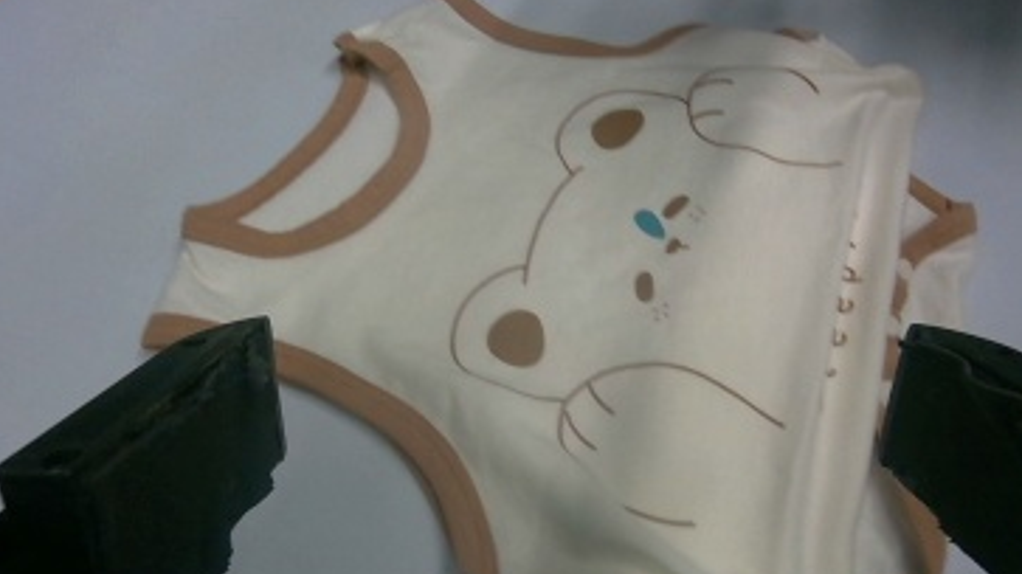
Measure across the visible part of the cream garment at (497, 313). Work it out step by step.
Real size: about 26.0 cm
Edge pixels: (177, 270), (880, 365)
Size in pixels = sqrt((880 - 177)^2 + (365 - 270)^2) = 709 px
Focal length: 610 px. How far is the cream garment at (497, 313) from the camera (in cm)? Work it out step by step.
Distance from the camera = focal length * real size / size in pixels = 610 * 26.0 / 709 = 22.4 cm
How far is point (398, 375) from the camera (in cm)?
21.0
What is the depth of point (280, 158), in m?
0.259
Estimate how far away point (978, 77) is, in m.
0.298
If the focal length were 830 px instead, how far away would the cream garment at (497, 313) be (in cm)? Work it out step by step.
Distance from the camera = focal length * real size / size in pixels = 830 * 26.0 / 709 = 30.4 cm
